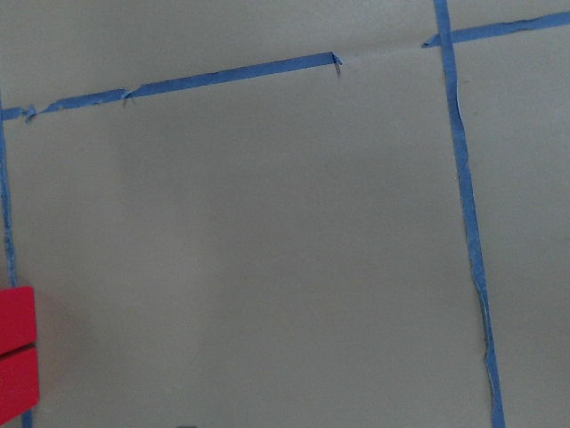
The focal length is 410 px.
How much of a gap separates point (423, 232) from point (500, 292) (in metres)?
0.07

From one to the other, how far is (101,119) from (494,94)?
33.1 cm

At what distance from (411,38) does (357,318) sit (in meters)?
0.23

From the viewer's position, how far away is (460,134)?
0.33 metres

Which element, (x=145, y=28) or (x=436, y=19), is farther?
(x=145, y=28)

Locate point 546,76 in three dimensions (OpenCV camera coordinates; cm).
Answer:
(20.5, -10.7, 32.3)

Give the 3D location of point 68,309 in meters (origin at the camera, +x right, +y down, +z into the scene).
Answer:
(-0.192, 0.086, 0.363)

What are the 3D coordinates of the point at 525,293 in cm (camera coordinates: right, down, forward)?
(18.6, 6.3, 32.0)

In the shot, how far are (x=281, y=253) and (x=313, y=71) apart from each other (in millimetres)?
154

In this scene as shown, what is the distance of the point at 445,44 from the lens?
333 mm

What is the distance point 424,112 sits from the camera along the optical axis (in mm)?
333

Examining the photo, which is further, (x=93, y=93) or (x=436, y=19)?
(x=93, y=93)

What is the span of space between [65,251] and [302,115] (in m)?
0.24

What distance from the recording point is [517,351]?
0.32 m

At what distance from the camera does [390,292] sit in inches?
13.07

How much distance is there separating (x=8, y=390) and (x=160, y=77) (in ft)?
0.95

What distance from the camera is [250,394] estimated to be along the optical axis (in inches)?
13.48

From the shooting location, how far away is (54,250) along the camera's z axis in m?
0.37

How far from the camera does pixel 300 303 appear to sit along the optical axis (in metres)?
0.34

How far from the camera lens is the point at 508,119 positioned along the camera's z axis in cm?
32.5

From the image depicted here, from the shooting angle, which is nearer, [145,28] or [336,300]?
[336,300]
